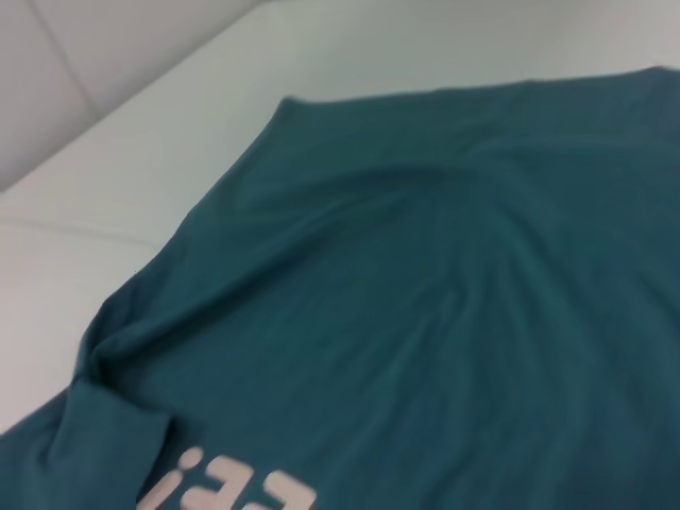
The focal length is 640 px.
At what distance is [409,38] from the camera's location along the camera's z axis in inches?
30.51

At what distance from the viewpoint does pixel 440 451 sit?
32.7 centimetres

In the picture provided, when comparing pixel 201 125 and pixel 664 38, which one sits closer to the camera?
pixel 664 38

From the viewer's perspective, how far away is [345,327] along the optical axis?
0.418 m

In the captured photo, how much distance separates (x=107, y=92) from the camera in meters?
0.912

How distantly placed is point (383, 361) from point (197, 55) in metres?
0.740

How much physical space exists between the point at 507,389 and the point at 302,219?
23.9cm

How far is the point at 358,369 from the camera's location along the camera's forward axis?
1.269ft

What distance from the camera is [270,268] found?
0.483 m

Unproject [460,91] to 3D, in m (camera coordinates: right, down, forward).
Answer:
(0.112, -0.162, 0.629)

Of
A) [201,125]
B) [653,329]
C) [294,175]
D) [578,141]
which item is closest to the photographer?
[653,329]

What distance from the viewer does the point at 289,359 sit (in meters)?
0.409

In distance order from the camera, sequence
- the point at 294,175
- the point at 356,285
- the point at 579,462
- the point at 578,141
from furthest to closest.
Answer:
the point at 294,175 > the point at 578,141 > the point at 356,285 > the point at 579,462

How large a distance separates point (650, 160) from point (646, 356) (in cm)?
18.3

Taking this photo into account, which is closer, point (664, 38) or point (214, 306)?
point (214, 306)

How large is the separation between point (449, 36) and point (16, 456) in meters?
0.604

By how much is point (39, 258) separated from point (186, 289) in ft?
0.709

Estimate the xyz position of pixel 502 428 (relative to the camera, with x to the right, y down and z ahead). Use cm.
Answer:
(7.9, 8.6, 32.7)

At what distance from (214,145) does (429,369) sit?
433 mm

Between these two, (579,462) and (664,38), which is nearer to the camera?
(579,462)

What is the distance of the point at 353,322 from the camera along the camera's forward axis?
420 mm

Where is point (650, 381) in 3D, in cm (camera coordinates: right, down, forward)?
(15.1, 6.1, 32.2)

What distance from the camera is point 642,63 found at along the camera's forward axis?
571mm
